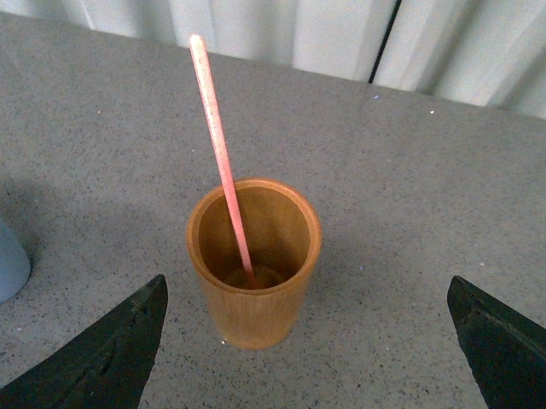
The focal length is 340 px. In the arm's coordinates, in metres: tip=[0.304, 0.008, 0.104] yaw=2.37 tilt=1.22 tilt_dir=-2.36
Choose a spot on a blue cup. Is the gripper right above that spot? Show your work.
Blue cup: pixel (14, 260)
Spot straight below the gripper: (268, 408)
Gap right in the picture ≈ -0.217 m
Gap up in the picture ≈ 0.098 m
Picture right, in the arm's axes = (cos(yaw), sin(yaw)) = (cos(2.37), sin(2.37)) = (-0.717, 0.697)
Picture up, in the arm's axes = (-sin(yaw), cos(yaw)) = (-0.697, -0.717)
Move = gap right × picture right + gap up × picture up = -0.217 × (-0.717, 0.697) + 0.098 × (-0.697, -0.717) = (0.087, -0.222) m
New position = tip + move = (0.304, 0.008) + (0.087, -0.222) = (0.391, -0.214) m
Distance to move = √(0.087² + (-0.222)²) = 0.238 m
Lined up (within 0.02 m)? 0.238 ≥ 0.02, so no
